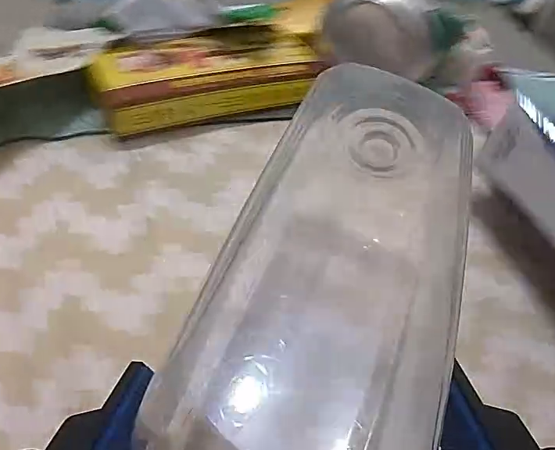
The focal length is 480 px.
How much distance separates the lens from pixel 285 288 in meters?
0.094

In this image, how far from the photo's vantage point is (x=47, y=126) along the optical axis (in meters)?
0.209

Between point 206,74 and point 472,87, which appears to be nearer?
point 206,74

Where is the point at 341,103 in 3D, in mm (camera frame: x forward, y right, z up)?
(139, 19, 36)

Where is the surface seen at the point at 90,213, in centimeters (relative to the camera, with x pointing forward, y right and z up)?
(18.4, -7.5, 0.5)

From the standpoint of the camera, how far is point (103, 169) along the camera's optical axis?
202 millimetres

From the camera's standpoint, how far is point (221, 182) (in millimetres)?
212

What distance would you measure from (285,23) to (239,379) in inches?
10.07

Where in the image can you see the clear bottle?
(306, 352)

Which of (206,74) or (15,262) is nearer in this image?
(15,262)

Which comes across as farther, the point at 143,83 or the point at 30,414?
the point at 143,83

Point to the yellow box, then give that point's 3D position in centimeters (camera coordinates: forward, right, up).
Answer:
(205, 79), at (22.3, -3.5, 7.0)

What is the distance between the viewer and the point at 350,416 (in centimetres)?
7.7

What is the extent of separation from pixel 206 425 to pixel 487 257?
0.186 metres

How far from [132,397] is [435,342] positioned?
0.196 feet

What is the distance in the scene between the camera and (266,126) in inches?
9.74

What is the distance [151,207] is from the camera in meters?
0.194

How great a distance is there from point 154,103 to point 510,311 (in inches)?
7.51

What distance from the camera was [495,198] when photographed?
0.253 meters
